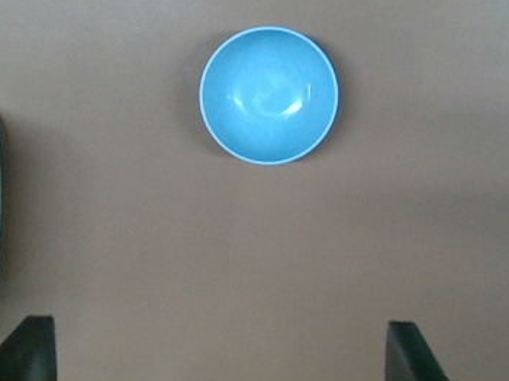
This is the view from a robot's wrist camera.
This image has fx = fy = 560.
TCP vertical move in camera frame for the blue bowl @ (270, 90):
up
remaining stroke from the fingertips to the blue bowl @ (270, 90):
0.432 meters
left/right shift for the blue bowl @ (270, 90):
0.024 meters right
